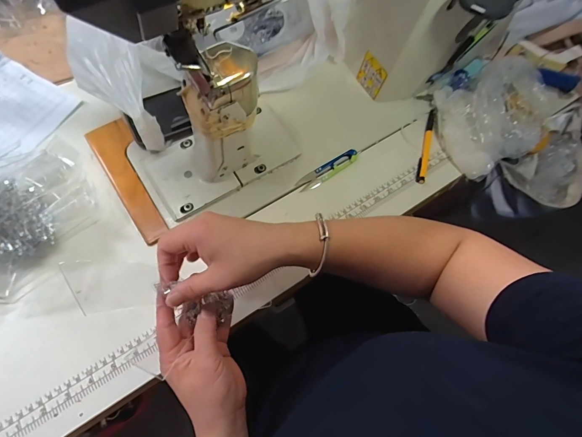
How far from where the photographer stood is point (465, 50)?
494mm

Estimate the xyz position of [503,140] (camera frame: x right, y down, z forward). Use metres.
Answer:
(0.289, -0.106, 0.458)

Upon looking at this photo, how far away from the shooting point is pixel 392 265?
0.343m

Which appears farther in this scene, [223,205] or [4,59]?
[4,59]

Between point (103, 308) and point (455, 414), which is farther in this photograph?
point (103, 308)

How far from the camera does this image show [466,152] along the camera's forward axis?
49.5cm

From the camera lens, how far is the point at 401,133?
527 millimetres

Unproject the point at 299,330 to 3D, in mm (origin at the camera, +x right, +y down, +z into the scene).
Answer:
(18, 245, 735)

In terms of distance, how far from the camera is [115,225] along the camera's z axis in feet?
1.462

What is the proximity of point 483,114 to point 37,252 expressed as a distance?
0.610m

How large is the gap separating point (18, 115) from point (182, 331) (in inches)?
17.87

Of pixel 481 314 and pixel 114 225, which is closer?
pixel 481 314

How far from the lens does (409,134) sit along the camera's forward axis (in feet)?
1.738

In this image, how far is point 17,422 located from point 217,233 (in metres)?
0.302

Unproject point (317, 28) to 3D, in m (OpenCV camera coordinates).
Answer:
(0.043, -0.303, 0.539)

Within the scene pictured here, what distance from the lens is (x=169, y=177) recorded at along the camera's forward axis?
45.6 centimetres

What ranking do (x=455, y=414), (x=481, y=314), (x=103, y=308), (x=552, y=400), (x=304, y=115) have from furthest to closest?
(x=304, y=115) > (x=103, y=308) > (x=481, y=314) > (x=455, y=414) > (x=552, y=400)

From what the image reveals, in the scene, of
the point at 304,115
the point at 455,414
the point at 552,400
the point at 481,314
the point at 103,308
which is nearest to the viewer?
the point at 552,400

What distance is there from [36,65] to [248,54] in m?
0.466

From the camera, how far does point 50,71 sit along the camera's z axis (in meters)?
0.560

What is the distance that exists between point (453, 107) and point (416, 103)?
0.059m

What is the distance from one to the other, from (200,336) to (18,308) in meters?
0.253

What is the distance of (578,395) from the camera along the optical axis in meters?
0.192
